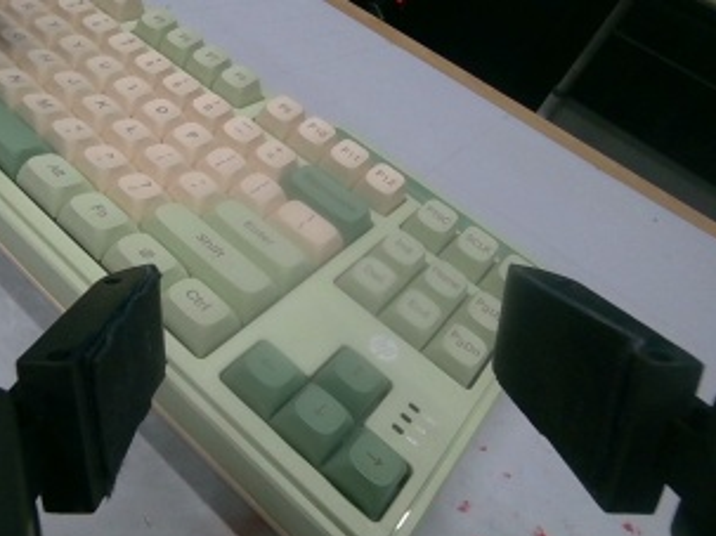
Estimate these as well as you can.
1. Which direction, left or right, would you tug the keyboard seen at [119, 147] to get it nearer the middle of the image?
right
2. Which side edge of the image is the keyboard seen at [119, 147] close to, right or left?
left
